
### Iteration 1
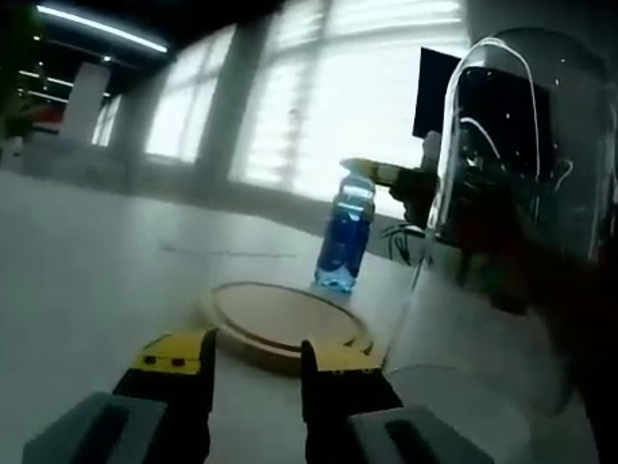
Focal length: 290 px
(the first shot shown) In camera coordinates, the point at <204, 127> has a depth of 2.73m.

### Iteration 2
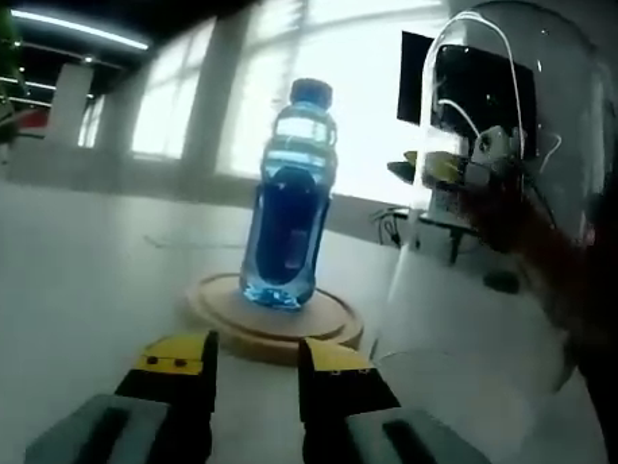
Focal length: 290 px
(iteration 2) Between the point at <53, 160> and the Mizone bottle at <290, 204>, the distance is 0.96m.

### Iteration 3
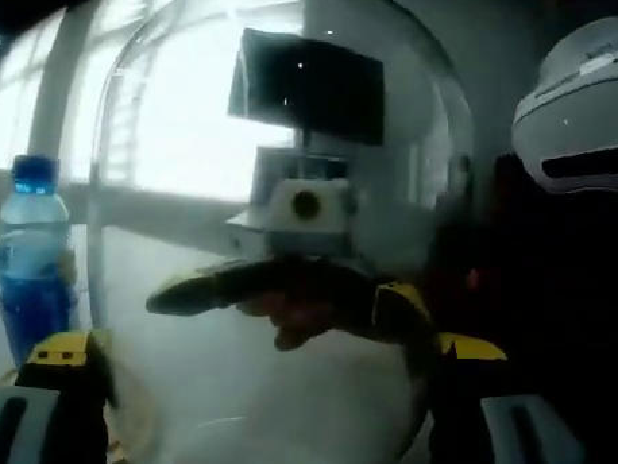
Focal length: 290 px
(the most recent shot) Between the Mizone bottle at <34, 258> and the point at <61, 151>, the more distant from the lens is the point at <61, 151>.
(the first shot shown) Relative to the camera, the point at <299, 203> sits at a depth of 1.87m.
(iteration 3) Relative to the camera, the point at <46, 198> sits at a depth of 0.13m.
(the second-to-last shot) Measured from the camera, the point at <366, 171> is 1.52m away.
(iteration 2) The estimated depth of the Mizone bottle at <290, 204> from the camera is 0.23m.
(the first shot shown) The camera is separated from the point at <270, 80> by 2.17m.
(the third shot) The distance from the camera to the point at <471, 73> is 1.05m.
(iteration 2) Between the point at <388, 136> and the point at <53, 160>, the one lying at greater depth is the point at <388, 136>.
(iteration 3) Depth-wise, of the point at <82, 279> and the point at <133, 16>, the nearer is the point at <82, 279>.
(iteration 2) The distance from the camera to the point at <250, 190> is 2.07m.
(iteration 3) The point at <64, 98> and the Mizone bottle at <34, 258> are 2.53m apart.
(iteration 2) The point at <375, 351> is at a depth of 0.24m.
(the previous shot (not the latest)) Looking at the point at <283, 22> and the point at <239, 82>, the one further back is the point at <239, 82>.
